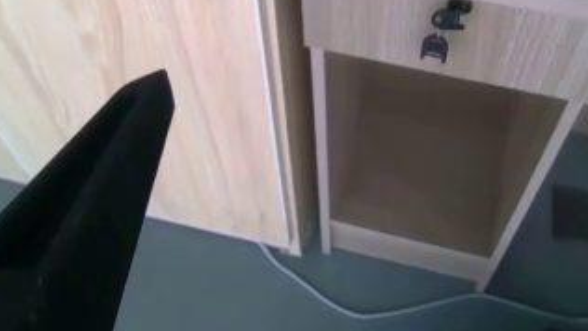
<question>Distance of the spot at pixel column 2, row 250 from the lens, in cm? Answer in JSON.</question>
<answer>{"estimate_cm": 9}</answer>
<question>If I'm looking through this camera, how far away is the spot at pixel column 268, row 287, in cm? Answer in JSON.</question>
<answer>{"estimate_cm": 109}</answer>
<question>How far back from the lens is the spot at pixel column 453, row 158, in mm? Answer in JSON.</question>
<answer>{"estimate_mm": 1053}</answer>
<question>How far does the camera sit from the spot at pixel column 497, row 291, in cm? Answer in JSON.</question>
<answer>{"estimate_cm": 106}</answer>
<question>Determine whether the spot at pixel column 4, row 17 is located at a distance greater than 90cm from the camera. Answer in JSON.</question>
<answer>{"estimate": false}</answer>
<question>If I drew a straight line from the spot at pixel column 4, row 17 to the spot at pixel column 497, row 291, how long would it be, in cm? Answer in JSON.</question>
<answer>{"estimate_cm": 86}</answer>
